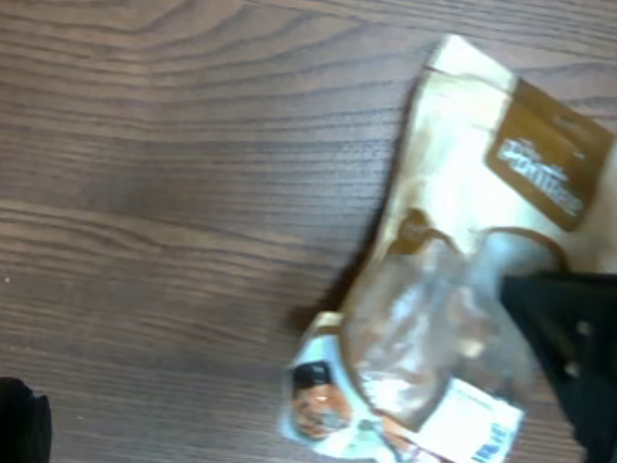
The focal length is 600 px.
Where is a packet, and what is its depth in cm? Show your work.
Position in the image: (526, 194)
Edges: (355, 458), (566, 109)
Span in pixels = sqrt((566 - 355)^2 + (458 - 109)^2) = 408 px
Real span: about 22.2 cm
Depth = focal length * real span / span in pixels = 600 * 22.2 / 408 = 32.6 cm
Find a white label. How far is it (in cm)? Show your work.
Position in the image: (467, 430)
Edges: (436, 411), (510, 448)
Span in pixels = sqrt((510 - 436)^2 + (448 - 411)^2) = 83 px
Real span: about 4.5 cm
Depth = focal length * real span / span in pixels = 600 * 4.5 / 83 = 32.5 cm
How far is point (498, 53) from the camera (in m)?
0.33
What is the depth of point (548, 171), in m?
0.33
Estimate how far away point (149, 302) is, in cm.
32.3
